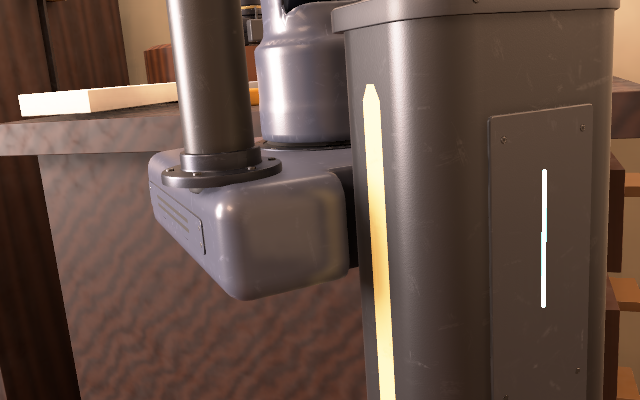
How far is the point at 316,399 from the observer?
1064 millimetres

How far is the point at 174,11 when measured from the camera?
1.323ft

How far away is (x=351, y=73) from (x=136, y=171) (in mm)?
778

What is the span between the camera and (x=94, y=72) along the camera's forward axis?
5.432 feet

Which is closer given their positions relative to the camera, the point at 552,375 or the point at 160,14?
the point at 552,375

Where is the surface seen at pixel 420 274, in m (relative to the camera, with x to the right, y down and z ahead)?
(0.061, 0.045, 0.359)

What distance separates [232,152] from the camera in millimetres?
417

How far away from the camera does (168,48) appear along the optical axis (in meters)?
1.39

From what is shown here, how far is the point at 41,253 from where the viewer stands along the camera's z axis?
4.854ft

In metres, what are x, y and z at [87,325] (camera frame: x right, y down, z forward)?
(-0.473, 0.255, 1.206)

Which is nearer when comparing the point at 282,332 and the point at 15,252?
the point at 282,332

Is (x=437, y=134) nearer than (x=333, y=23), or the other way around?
(x=437, y=134)

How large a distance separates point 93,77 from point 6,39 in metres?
0.29

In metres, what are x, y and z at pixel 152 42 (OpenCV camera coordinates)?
(-0.508, -0.478, 1.800)

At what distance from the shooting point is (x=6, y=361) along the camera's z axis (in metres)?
1.38

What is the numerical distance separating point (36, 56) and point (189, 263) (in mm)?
757

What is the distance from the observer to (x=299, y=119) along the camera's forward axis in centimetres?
54.6

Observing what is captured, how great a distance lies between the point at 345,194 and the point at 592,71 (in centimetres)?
18.4

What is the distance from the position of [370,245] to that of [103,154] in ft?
2.71

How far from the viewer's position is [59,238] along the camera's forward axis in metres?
1.18

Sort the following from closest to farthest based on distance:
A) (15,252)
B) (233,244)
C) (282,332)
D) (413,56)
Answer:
(413,56) < (233,244) < (282,332) < (15,252)

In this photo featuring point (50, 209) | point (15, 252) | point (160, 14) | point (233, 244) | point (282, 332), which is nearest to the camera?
point (233, 244)

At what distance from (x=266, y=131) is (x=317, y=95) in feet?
0.24
